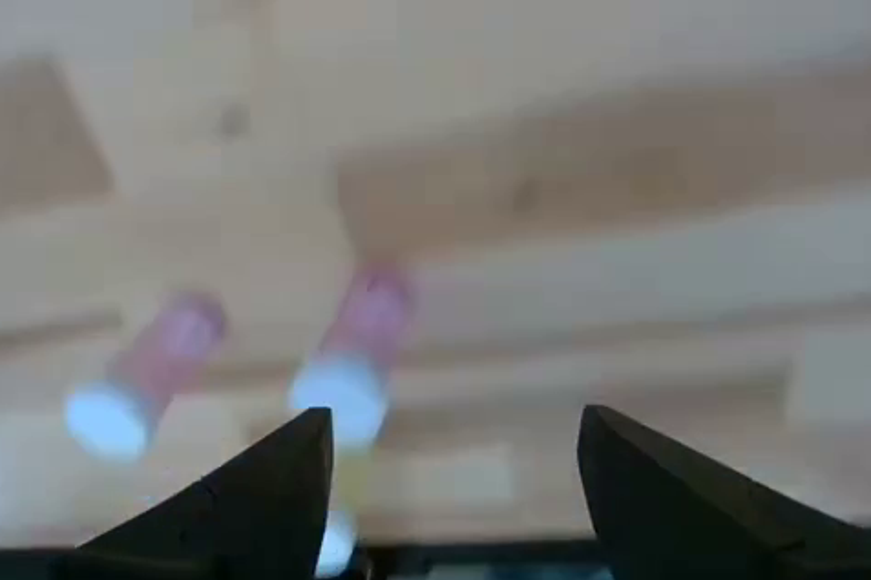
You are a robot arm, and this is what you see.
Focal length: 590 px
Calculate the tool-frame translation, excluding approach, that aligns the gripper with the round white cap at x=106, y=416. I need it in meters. left by 0.097 m, down by 0.029 m
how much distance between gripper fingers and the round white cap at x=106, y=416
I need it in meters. 0.116 m
